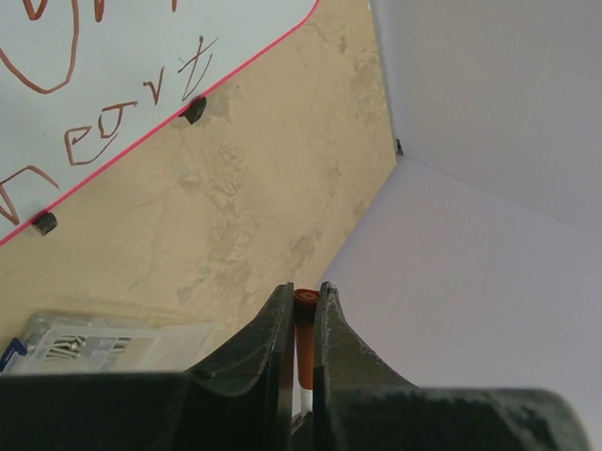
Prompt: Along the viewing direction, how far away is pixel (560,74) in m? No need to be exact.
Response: 0.50 m

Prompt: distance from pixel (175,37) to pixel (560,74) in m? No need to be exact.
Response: 0.48 m

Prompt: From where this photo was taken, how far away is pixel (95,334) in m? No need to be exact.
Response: 0.39 m

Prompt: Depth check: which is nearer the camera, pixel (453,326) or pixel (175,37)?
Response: Pixel (175,37)

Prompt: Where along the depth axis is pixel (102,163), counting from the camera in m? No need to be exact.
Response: 0.32 m

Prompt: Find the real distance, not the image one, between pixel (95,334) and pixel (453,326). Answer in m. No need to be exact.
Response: 0.61 m

